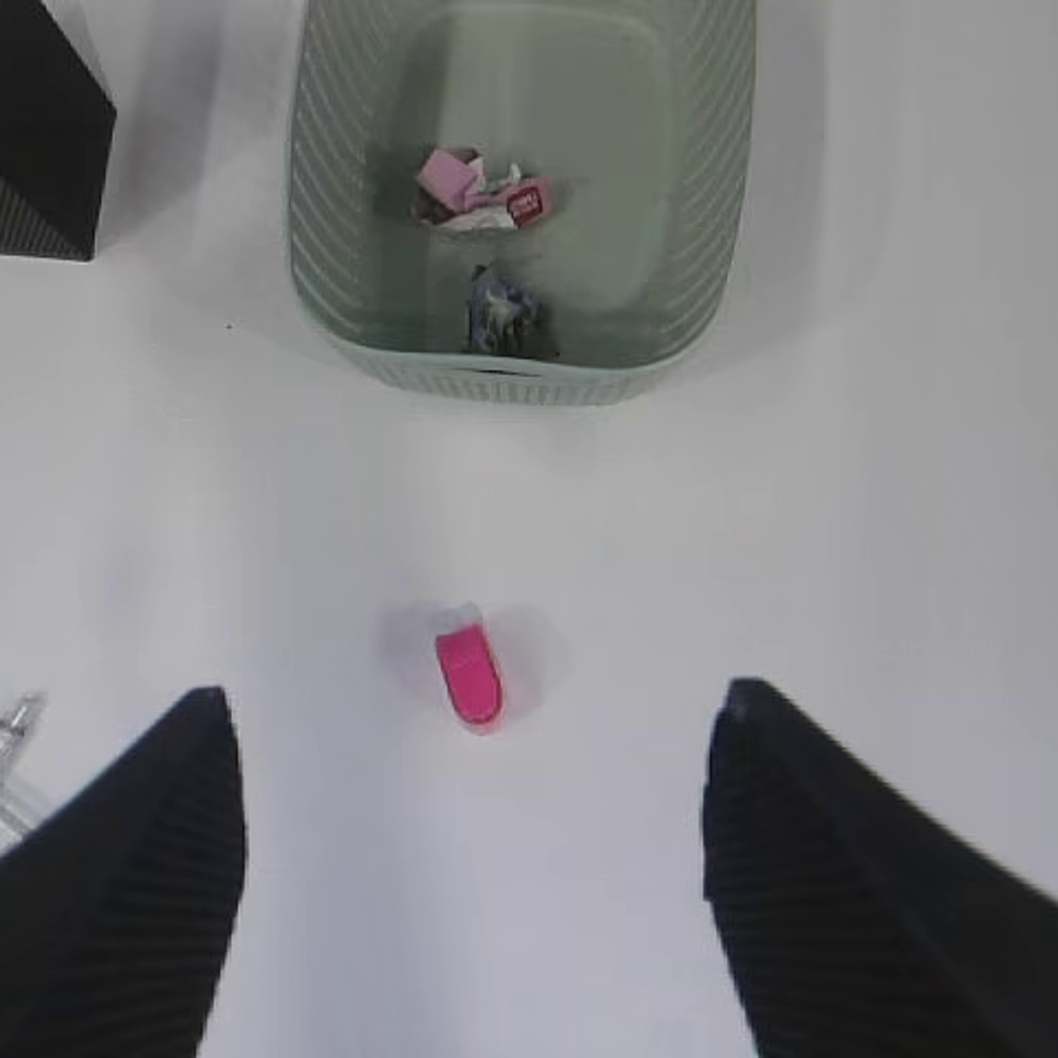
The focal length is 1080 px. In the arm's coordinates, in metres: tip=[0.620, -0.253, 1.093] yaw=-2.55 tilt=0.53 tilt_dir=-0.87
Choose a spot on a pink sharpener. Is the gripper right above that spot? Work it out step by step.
Pink sharpener: pixel (463, 651)
Going straight down, the gripper lands at: (501, 626)
Offset right in the picture ~ -0.013 m
Offset up in the picture ~ -0.008 m
Picture right, in the arm's axes = (cos(yaw), sin(yaw)) = (cos(-2.55), sin(-2.55)) = (-0.830, -0.558)
Picture up, in the arm's axes = (-sin(yaw), cos(yaw)) = (0.558, -0.830)
Move = offset right * picture right + offset up * picture up = -0.013 * (-0.830, -0.558) + (-0.008) * (0.558, -0.830) = (0.006, 0.014) m
Goal = tip + move = (0.620, -0.253) + (0.006, 0.014) = (0.626, -0.239) m
Length of the move = sqrt(0.006**2 + 0.014**2) = 0.015 m
Lined up (within 0.02 m)? 0.015 < 0.02, so yes
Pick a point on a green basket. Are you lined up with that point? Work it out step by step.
Green basket: pixel (616, 98)
Going straight down, the gripper lands at: (501, 626)
Offset right in the picture ~ 0.053 m
Offset up in the picture ~ 0.224 m
Picture right, in the arm's axes = (cos(yaw), sin(yaw)) = (cos(-2.55), sin(-2.55)) = (-0.830, -0.558)
Picture up, in the arm's axes = (-sin(yaw), cos(yaw)) = (0.558, -0.830)
Move = offset right * picture right + offset up * picture up = 0.053 * (-0.830, -0.558) + 0.224 * (0.558, -0.830) = (0.081, -0.215) m
Goal = tip + move = (0.620, -0.253) + (0.081, -0.215) = (0.701, -0.468) m
Length of the move = sqrt(0.081**2 + (-0.215)**2) = 0.230 m
Lined up (within 0.02 m)? 0.230 >= 0.02, so no
